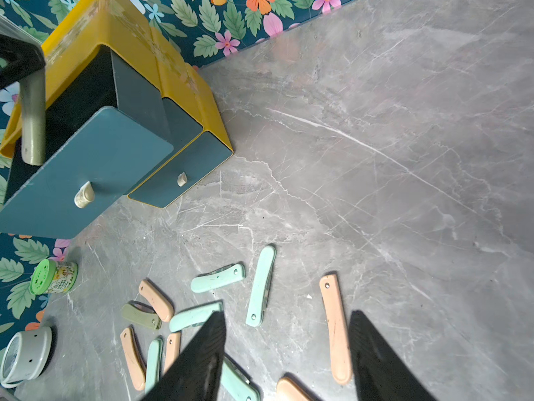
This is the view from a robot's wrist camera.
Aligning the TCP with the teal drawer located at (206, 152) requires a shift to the left.
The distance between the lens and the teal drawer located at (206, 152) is 38.2 cm.
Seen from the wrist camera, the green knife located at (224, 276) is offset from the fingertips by 8.4 cm left.
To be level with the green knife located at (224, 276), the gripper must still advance 18.4 cm.
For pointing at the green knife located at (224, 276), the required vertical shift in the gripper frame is down.
